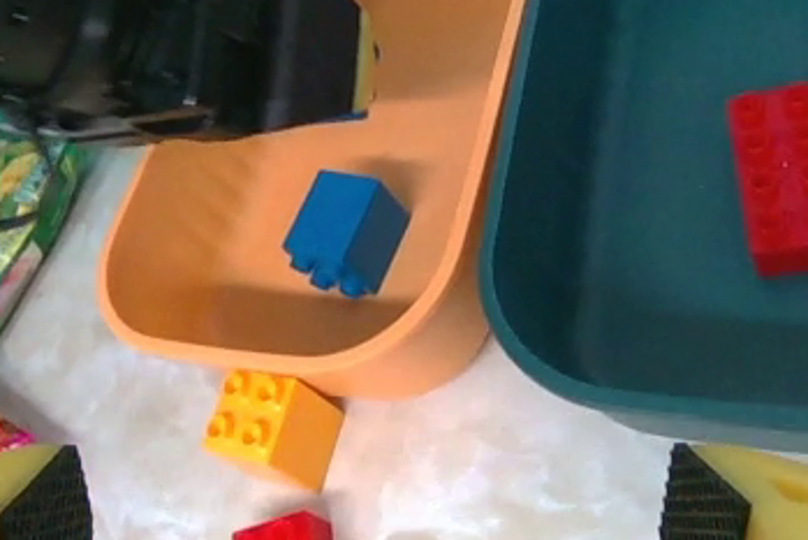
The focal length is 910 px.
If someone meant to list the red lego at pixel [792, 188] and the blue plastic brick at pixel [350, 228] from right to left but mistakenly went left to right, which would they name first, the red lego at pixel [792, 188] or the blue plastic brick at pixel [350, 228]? The blue plastic brick
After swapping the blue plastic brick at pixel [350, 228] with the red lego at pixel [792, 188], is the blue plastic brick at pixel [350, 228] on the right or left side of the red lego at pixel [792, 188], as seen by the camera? Right
